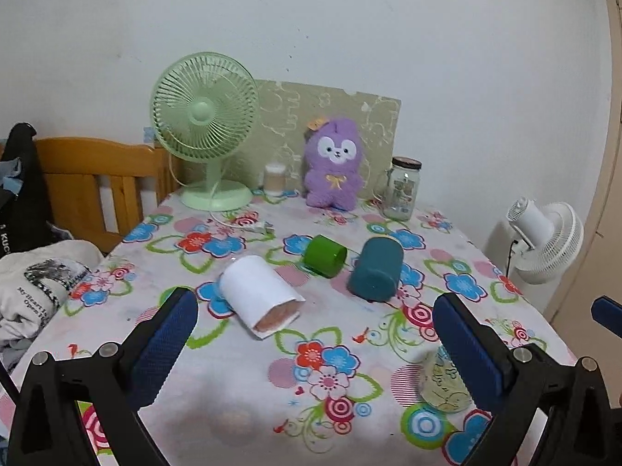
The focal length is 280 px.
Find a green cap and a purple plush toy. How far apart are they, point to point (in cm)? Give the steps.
Green cap: pixel (324, 256), depth ≈ 40.1 cm
Purple plush toy: pixel (334, 152), depth ≈ 65.1 cm
Difference across the image ≈ 20.3 cm
Depth difference = 65.1 - 40.1 = 25.0 cm
Total distance = √(difference across the image² + depth difference²) = √(20.3² + 25.0²) = 32.2 cm
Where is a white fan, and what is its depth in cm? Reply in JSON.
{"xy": [552, 231], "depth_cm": 64.0}
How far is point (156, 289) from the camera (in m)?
0.328
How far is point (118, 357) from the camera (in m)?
0.060
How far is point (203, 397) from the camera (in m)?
0.204
